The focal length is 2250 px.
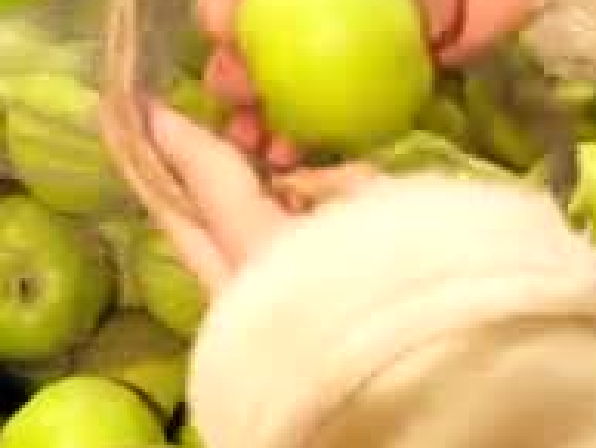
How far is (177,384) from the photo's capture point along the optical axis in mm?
1086

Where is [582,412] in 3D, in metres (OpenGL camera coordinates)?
(0.09, -0.06, -0.69)

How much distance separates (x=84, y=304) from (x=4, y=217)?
2.2 inches

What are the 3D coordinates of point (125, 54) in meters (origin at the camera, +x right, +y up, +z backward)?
(-0.07, 0.07, -0.91)

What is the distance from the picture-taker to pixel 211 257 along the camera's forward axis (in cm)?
81

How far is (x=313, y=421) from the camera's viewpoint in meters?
0.70

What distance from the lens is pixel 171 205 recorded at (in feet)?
2.76

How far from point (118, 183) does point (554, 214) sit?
0.36m

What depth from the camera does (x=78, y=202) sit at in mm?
1063

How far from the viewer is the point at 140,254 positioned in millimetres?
1056

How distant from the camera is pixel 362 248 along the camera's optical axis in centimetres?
71

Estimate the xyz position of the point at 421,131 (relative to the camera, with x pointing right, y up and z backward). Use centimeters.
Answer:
(5, 4, -96)

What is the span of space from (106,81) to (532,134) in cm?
20

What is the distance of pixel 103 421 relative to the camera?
1.04 meters

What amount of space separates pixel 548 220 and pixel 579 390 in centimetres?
6

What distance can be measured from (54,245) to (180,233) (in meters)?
0.25

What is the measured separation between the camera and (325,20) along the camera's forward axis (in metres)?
0.89
